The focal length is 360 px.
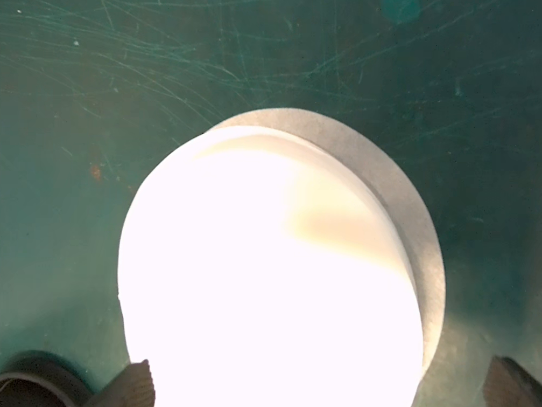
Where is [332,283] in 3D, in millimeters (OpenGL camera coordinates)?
(23, -26, -130)

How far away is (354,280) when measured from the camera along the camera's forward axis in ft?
0.41

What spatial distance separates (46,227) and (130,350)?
68 mm

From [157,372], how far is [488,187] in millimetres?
149

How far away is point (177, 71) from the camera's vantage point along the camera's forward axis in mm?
147

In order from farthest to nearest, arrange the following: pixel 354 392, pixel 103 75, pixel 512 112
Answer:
pixel 103 75
pixel 354 392
pixel 512 112

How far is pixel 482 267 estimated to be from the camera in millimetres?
115

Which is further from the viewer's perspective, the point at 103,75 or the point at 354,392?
the point at 103,75

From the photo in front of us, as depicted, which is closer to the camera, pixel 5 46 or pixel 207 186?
pixel 207 186

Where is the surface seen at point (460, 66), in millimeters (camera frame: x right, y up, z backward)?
(61, 41, -108)

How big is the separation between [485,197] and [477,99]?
29 millimetres

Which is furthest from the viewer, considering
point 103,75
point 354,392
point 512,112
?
point 103,75

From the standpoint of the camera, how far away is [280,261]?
0.446 ft

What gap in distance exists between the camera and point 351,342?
0.13 meters

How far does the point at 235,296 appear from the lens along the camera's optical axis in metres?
0.15

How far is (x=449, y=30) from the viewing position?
0.354ft

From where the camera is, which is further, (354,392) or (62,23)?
(62,23)

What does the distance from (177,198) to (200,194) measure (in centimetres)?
1.1

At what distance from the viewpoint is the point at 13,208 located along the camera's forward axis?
0.627ft

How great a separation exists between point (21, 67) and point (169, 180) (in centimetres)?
9.2

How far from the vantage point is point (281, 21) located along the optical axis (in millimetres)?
128

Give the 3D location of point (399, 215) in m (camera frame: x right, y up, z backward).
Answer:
(0.045, -0.004, -0.121)

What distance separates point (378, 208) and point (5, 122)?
0.18 meters
